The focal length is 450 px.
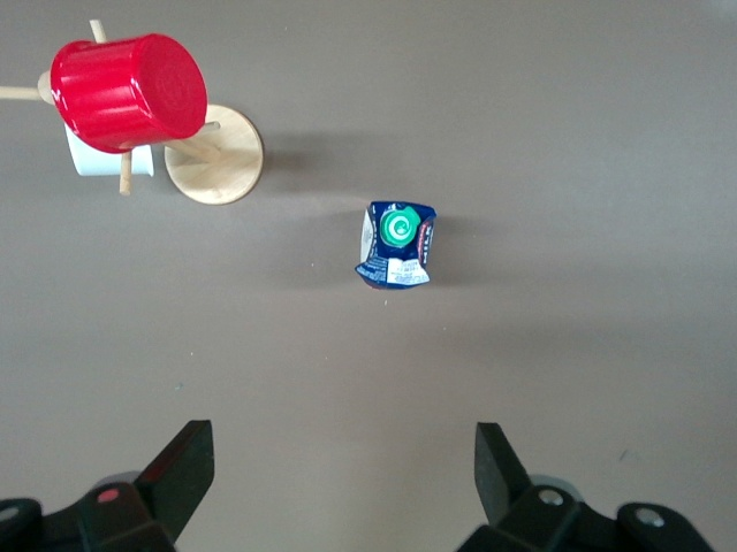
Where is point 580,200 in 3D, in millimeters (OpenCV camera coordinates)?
(271, -104, 576)

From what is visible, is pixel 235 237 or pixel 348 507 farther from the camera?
pixel 348 507

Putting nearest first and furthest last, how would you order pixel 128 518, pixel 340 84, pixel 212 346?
pixel 128 518 < pixel 340 84 < pixel 212 346

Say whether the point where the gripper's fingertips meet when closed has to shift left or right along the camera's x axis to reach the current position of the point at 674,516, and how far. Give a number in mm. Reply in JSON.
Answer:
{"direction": "right", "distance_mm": 76}

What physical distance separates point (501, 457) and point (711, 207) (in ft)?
2.038

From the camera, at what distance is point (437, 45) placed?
55.5cm

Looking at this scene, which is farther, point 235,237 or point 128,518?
point 235,237

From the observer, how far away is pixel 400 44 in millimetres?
556

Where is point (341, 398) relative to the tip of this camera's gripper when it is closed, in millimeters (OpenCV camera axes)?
(-32, 100, 451)

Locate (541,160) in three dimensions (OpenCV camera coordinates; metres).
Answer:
(0.218, -0.155, 0.571)

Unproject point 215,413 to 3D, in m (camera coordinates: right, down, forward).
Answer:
(-0.218, 0.185, 0.621)

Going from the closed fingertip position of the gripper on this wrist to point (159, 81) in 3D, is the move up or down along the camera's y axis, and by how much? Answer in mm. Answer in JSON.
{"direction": "up", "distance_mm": 191}

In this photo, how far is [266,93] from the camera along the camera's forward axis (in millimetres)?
566

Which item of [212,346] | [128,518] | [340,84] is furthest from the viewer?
[212,346]

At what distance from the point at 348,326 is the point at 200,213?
245mm

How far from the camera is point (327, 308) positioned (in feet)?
1.968

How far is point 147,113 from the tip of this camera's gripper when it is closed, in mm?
246

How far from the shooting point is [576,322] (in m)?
0.597

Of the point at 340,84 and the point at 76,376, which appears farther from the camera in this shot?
the point at 76,376

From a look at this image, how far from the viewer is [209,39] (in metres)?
0.559

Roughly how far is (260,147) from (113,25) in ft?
0.788

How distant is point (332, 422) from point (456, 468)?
0.614 ft

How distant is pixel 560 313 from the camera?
0.595 meters

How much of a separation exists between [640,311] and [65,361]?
2.592 feet

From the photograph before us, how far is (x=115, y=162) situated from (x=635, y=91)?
60.7cm

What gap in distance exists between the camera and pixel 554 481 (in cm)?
62.7

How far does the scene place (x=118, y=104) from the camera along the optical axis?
0.920ft
